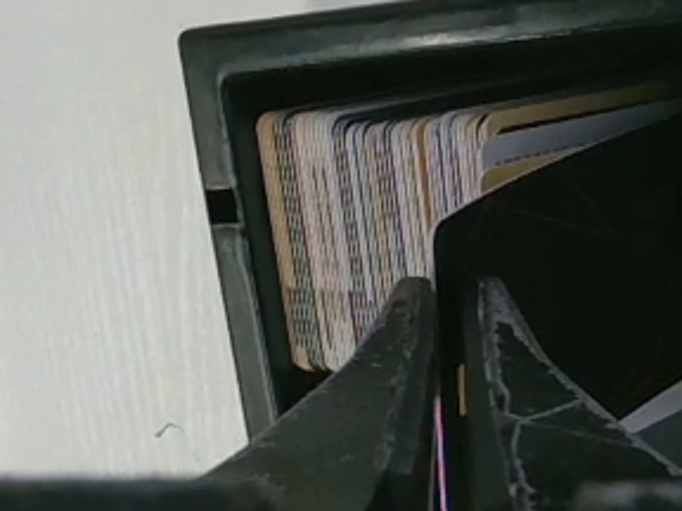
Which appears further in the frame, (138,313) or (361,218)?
(138,313)

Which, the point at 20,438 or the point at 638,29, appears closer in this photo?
the point at 638,29

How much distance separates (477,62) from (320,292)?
5.3cm

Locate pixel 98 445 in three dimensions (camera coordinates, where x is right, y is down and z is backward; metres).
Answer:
(-0.077, 0.061, -0.345)

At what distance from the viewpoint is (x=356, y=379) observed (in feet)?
0.342

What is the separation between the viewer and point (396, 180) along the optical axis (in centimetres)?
18.0

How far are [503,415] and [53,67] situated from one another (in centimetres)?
25.0

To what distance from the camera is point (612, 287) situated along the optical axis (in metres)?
0.173

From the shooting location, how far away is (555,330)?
0.170 meters

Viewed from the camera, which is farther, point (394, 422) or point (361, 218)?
point (361, 218)

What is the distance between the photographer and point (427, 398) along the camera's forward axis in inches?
4.04

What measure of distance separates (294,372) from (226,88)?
2.28 inches

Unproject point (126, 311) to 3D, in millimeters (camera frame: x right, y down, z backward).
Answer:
(-64, 16, -324)

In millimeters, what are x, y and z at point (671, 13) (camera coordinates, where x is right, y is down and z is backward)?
(54, -39, -159)

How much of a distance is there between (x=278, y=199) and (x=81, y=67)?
0.439ft

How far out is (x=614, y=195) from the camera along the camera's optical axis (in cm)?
17.1

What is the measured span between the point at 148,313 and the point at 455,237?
0.176 meters

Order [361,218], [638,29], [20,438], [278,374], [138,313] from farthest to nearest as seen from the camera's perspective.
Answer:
[20,438] > [138,313] > [278,374] > [361,218] > [638,29]

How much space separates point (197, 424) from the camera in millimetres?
325

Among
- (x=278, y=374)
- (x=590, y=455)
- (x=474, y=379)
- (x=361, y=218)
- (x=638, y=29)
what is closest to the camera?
(x=590, y=455)

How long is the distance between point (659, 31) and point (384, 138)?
5.0 centimetres

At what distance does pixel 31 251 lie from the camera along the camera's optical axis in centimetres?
33.5

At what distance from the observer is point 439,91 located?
180 millimetres
